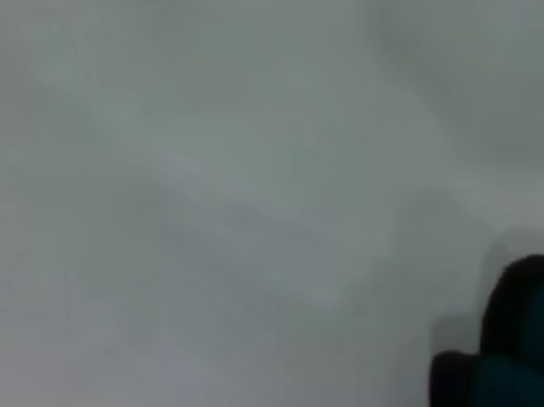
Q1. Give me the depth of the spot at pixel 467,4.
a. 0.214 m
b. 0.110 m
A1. a

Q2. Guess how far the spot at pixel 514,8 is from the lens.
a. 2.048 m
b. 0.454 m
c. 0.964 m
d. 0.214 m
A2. d

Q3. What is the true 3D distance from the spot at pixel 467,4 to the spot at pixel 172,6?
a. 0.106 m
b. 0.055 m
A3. b

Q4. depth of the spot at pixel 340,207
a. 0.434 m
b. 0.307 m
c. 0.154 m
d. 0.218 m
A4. d

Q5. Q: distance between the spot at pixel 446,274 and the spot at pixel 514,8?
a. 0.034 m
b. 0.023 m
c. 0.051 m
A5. c

